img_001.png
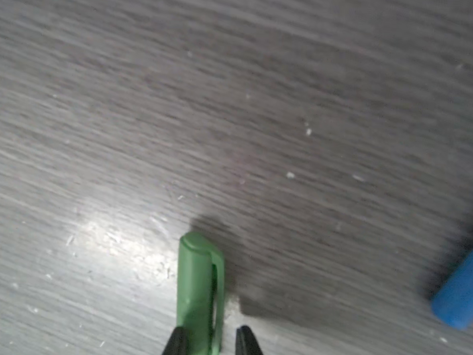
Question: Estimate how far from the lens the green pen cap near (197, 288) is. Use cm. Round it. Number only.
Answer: 9

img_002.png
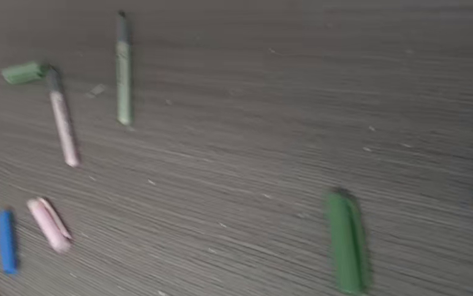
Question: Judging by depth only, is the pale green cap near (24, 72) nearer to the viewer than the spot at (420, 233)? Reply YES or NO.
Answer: NO.

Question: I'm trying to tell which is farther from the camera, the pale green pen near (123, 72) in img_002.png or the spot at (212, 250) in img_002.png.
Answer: pale green pen near (123, 72) in img_002.png

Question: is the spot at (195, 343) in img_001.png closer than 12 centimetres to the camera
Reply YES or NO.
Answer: YES.

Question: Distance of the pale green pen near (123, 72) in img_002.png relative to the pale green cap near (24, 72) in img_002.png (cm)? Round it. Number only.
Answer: 14

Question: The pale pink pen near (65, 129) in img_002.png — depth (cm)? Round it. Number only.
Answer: 39

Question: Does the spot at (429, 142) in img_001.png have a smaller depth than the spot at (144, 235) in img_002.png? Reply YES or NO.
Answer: YES.

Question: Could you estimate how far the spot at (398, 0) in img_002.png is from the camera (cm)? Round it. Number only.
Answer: 36

